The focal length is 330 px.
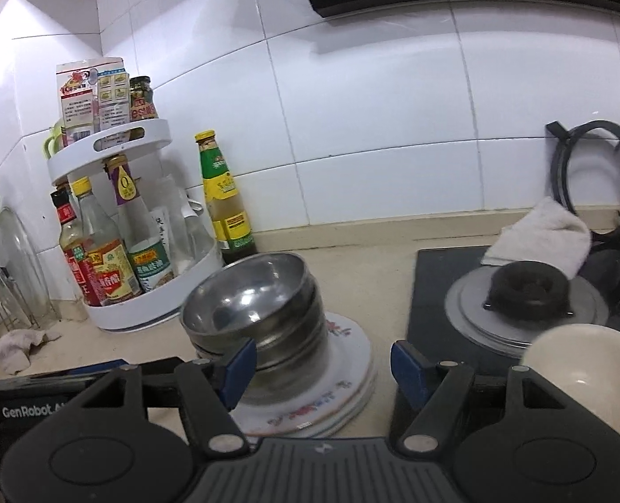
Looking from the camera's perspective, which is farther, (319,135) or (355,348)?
(319,135)

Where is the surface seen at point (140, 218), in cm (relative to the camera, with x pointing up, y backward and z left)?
(5.5, -47.5, 26.8)

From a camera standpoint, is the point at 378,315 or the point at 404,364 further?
the point at 378,315

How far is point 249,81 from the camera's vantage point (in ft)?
1.844

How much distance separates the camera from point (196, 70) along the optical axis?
0.581m

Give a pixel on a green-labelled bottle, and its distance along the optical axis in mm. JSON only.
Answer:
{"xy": [224, 201], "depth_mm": 592}

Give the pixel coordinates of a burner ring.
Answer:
[599, 178]

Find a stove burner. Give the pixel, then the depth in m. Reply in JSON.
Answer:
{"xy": [528, 303], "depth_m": 0.281}

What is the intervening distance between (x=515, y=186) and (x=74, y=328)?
89.6 cm

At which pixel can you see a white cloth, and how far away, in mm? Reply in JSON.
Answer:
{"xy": [542, 236], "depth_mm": 404}

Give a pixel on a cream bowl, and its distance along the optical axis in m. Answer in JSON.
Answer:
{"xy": [590, 374], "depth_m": 0.175}

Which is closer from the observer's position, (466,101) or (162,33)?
(466,101)

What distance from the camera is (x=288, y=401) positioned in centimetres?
25.4

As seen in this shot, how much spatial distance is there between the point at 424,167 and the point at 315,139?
0.650ft

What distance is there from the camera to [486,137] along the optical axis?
47.7 centimetres

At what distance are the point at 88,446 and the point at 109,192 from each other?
535 mm

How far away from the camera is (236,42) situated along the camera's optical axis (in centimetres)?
53.6

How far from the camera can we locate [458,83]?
1.495 feet

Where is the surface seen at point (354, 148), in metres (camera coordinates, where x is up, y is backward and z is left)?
(0.182, -0.560, -0.077)

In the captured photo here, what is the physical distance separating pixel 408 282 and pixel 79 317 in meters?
0.657

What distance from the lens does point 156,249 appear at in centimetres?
49.3

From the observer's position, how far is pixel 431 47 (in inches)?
17.48
